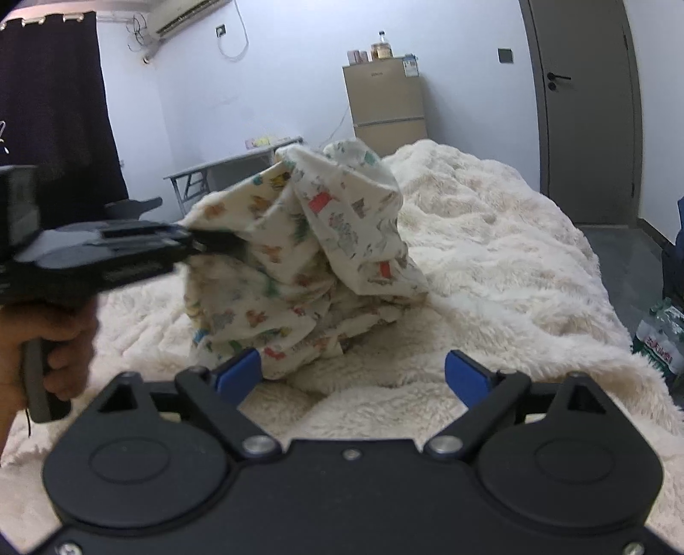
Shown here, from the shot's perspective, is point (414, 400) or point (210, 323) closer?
point (414, 400)

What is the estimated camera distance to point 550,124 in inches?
61.12

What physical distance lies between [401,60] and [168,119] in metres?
2.084

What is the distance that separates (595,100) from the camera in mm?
1368

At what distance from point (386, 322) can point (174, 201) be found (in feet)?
8.587

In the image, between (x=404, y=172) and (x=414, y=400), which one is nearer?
(x=414, y=400)

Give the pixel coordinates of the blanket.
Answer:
(492, 239)

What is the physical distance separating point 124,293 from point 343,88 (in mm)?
1778

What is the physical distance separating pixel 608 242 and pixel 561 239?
1.616 m

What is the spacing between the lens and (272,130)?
2.052m

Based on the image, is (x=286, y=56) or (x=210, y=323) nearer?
(x=210, y=323)

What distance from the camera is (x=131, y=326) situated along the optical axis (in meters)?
0.575

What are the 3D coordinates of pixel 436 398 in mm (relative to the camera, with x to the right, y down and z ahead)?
(49, 71, 175)

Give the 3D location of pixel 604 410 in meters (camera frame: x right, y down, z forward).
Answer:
(0.061, 0.033, 0.055)

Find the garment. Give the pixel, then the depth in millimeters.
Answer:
[308,265], 204 millimeters

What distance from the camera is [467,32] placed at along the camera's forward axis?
4.678 ft

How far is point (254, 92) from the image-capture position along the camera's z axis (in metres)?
1.938

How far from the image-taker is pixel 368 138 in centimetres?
153.4

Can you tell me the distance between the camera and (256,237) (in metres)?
0.182
